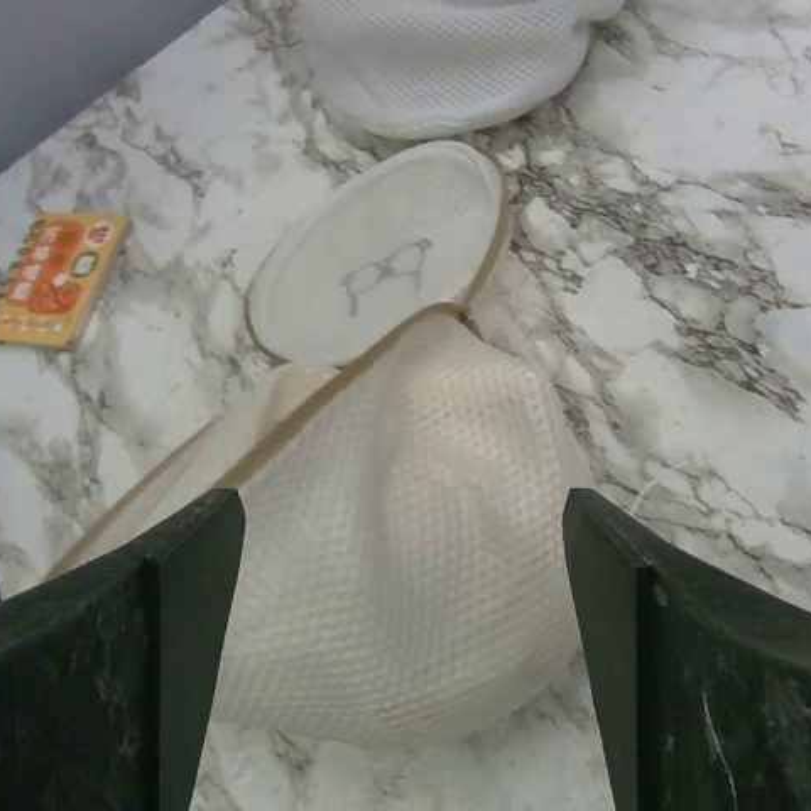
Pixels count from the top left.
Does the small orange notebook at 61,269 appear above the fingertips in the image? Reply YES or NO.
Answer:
YES.
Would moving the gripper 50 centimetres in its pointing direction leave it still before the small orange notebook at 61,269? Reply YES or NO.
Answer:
NO.
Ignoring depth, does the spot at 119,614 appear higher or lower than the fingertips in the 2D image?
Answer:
The spot at 119,614 is lower in the 2D image.
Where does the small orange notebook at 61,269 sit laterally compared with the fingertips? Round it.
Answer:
I'd say 24 centimetres left.
